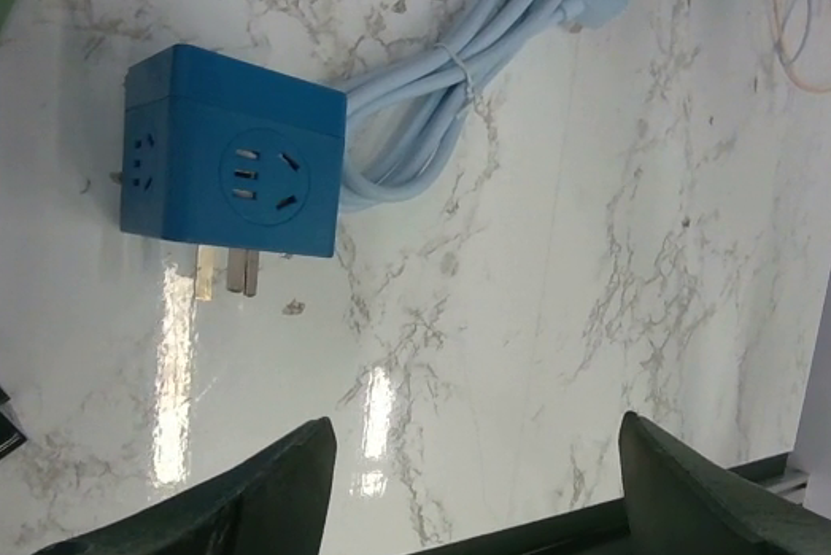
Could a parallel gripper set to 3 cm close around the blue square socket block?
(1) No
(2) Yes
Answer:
1
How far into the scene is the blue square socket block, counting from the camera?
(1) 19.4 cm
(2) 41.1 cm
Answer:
1
